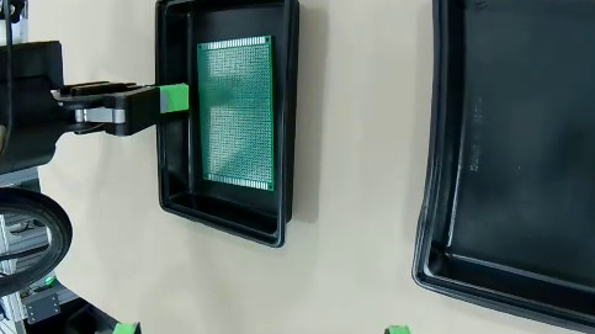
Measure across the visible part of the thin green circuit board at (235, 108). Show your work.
Physical span ≈ 12.0 cm
Edge pixels: (234, 39), (238, 184)
Span in pixels = sqrt((238 - 234)^2 + (184 - 39)^2) = 145 px
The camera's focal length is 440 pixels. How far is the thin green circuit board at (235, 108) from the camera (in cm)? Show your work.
Distance from the camera = focal length * physical span / span in pixels = 440 * 12.0 / 145 = 36.4 cm
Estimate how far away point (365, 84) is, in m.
0.276
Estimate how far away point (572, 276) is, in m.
0.212
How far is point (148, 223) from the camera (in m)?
0.469
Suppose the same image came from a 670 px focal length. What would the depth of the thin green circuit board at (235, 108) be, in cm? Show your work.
Distance from the camera = focal length * physical span / span in pixels = 670 * 12.0 / 145 = 55.4 cm
